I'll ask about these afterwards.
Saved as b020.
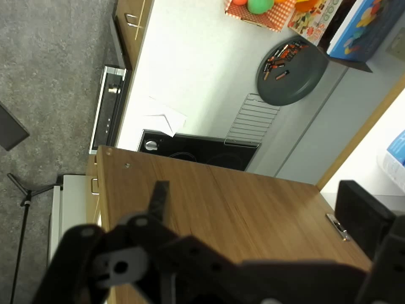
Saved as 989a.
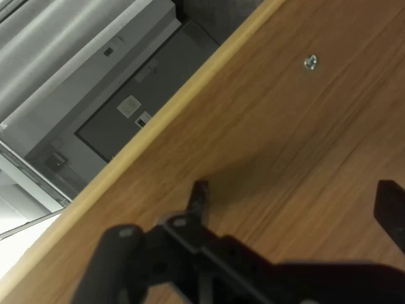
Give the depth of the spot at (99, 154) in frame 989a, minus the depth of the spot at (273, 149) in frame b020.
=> 319.9 cm
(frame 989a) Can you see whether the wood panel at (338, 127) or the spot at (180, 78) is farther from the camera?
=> the spot at (180, 78)
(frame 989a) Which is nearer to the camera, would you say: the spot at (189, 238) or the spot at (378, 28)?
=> the spot at (189, 238)
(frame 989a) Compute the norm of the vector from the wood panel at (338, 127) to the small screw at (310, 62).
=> 4.1 cm
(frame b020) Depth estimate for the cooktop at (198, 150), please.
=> 122.9 cm
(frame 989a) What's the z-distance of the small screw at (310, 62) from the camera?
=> 15.1 cm
